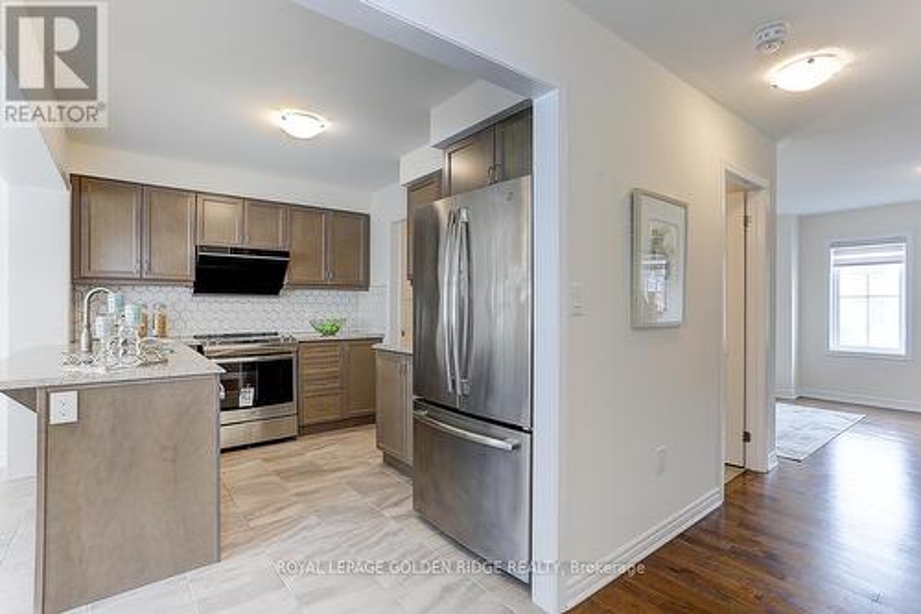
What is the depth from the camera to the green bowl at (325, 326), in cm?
497.9
